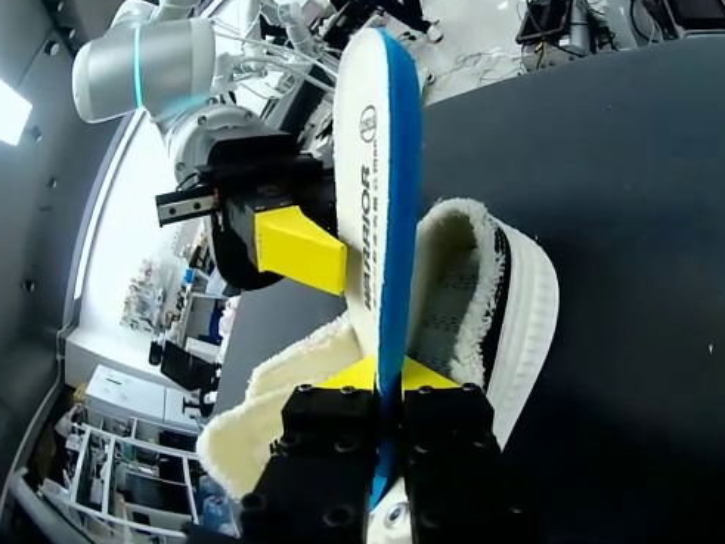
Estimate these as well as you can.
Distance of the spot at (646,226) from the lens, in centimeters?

Somewhere near 9.4 centimeters.

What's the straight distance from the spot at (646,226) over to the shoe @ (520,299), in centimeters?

Roughly 7.0 centimeters in a straight line.

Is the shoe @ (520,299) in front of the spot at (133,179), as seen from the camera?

Yes

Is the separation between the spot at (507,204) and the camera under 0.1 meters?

No

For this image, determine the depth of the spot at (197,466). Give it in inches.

Maybe 101.5 inches.

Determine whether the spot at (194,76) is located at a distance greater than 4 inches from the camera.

Yes

